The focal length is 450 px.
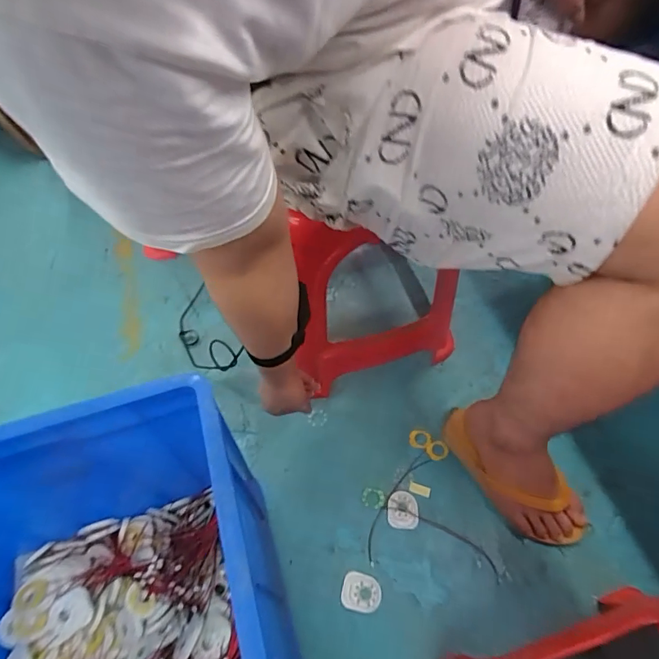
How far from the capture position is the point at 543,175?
1.139ft

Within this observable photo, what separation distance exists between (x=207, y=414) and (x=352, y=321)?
1.957ft

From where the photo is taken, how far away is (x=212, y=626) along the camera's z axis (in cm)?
59.8

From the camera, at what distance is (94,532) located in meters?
0.68

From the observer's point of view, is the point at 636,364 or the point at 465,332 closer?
the point at 636,364

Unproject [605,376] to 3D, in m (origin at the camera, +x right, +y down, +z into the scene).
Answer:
(0.253, 0.043, 0.415)

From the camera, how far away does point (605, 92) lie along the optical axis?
0.33m

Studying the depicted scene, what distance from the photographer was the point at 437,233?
44.4cm

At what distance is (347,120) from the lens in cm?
38.7

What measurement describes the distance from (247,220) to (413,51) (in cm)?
19.5

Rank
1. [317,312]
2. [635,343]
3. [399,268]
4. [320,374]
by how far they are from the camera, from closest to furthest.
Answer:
[635,343] < [317,312] < [320,374] < [399,268]

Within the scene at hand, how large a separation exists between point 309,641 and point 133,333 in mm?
667

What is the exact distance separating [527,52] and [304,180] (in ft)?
0.69

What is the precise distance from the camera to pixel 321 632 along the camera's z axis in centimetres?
65.7

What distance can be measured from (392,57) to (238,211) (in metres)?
0.18

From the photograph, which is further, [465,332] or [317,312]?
[465,332]

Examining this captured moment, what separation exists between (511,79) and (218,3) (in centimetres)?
24.5

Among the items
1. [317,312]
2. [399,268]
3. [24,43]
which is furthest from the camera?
[399,268]

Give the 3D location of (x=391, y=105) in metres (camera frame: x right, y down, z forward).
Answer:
(0.052, -0.187, 0.377)

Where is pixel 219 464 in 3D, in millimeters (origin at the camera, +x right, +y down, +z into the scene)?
(-104, 128, 429)

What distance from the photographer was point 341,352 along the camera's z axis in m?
0.77

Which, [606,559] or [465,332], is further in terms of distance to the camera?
[465,332]

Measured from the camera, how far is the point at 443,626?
0.66 metres
